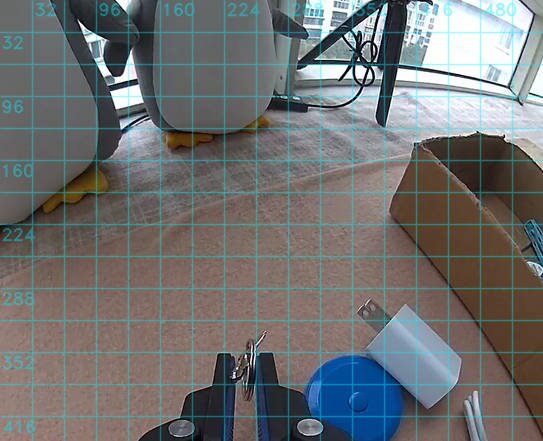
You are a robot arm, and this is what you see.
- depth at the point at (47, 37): 15 cm
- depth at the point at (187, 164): 26 cm
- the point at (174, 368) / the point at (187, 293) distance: 4 cm
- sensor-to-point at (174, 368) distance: 14 cm
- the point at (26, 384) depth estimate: 12 cm
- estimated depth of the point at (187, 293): 17 cm
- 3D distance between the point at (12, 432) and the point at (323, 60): 52 cm
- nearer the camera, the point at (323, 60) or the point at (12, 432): The point at (12, 432)
